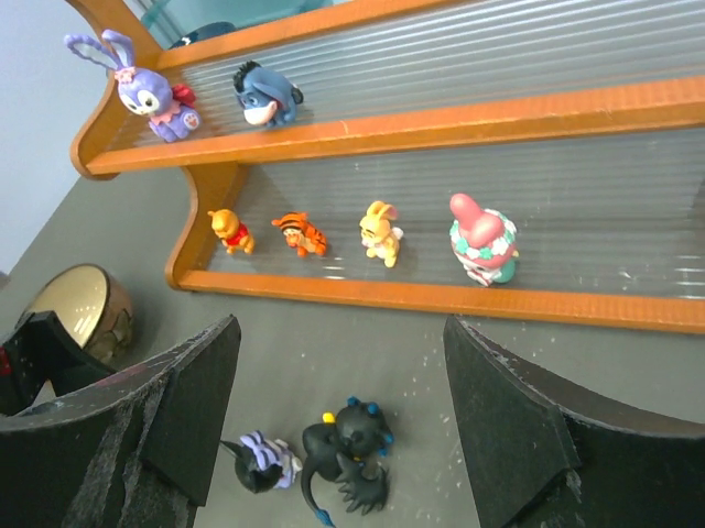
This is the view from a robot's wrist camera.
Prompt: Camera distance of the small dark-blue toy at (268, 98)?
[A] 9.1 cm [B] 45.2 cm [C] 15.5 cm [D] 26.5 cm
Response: [D] 26.5 cm

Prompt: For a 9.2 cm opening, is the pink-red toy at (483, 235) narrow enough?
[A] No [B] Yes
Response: [B] Yes

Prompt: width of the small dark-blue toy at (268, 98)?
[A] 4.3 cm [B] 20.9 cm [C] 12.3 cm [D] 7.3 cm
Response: [A] 4.3 cm

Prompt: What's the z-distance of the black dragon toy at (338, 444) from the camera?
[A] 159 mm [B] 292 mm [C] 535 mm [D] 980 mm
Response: [B] 292 mm

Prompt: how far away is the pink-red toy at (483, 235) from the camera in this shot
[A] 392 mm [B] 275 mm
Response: [B] 275 mm

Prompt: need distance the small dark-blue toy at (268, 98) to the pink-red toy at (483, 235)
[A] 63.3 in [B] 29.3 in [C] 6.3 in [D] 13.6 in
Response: [C] 6.3 in

